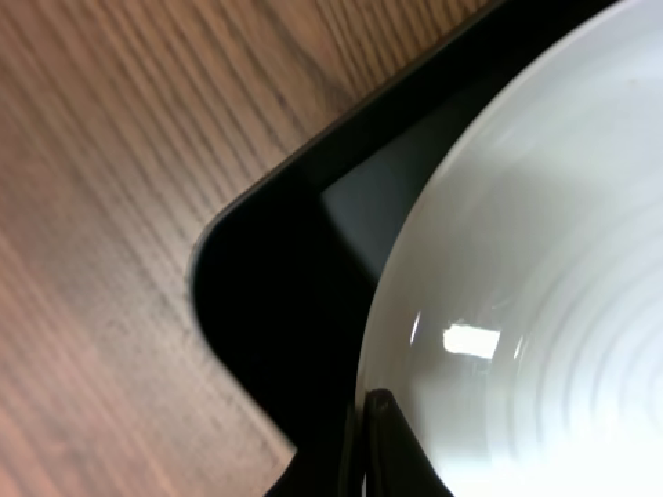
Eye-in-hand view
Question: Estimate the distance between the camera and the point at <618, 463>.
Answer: 115 mm.

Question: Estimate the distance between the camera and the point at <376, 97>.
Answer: 119 mm.

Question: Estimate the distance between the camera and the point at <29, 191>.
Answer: 150 mm.

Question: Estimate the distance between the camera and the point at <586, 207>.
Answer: 98 mm.

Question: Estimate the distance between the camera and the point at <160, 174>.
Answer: 139 mm.

